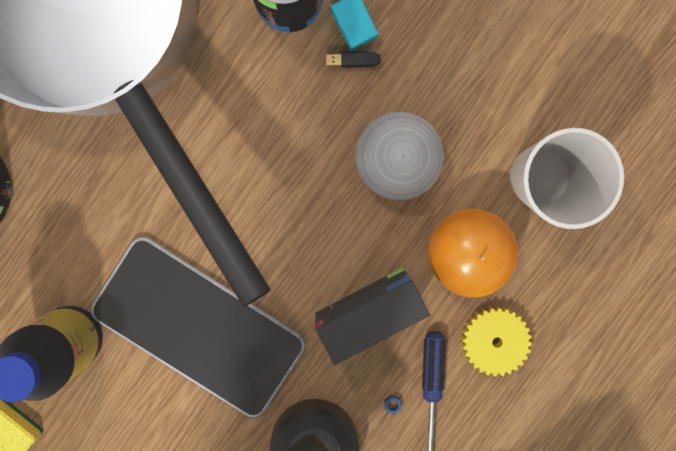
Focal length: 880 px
Question: What's the z-distance of the phone seen at 197,327 from the camera?
A) 987 mm
B) 701 mm
Answer: B

Question: Tell me how far into the scene the screwdriver seen at 433,375 sits, measured from the camera.
A) 2554 mm
B) 700 mm
C) 1337 mm
Answer: B

Question: depth from camera for the plug seen at 353,59
A) 1503 mm
B) 1015 mm
C) 686 mm
Answer: C

Question: What's the depth to pixel 451,130?
A) 1337 mm
B) 2542 mm
C) 703 mm
Answer: C

Question: What's the depth of the gear seen at 501,351 in this frame?
A) 476 mm
B) 322 mm
C) 218 mm
D) 703 mm
Answer: D

Question: What's the camera depth reading for pixel 382,287?
A) 2087 mm
B) 977 mm
C) 1428 mm
D) 668 mm
Answer: D

Question: What's the depth of pixel 32,375 in this frame?
A) 572 mm
B) 373 mm
Answer: A

Question: Distance of pixel 59,157 from the lens?
A) 451 mm
B) 698 mm
C) 188 mm
D) 291 mm
Answer: B

